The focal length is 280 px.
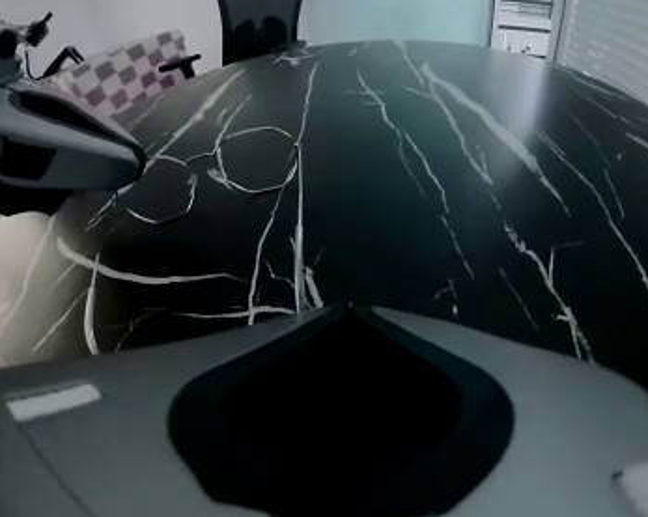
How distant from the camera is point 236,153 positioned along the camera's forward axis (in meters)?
0.238

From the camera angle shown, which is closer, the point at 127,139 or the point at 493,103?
the point at 127,139

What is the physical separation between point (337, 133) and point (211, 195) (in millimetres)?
120

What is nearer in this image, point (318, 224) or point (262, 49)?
point (318, 224)

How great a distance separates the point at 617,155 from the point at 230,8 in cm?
169.9

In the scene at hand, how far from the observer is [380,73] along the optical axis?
0.317 m

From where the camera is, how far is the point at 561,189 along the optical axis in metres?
0.146

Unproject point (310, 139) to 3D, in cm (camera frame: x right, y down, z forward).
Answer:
(-1.3, -10.5, 23.3)

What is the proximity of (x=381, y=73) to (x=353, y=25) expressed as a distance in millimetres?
1399

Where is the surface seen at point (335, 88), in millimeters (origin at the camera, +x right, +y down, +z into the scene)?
(11, -209, 304)

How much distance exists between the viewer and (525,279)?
122 millimetres

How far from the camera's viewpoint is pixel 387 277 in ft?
0.461

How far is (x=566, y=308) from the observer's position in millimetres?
108

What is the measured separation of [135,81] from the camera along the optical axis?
3.326 ft

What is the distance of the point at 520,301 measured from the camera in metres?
0.117

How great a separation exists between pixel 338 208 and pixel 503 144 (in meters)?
0.146
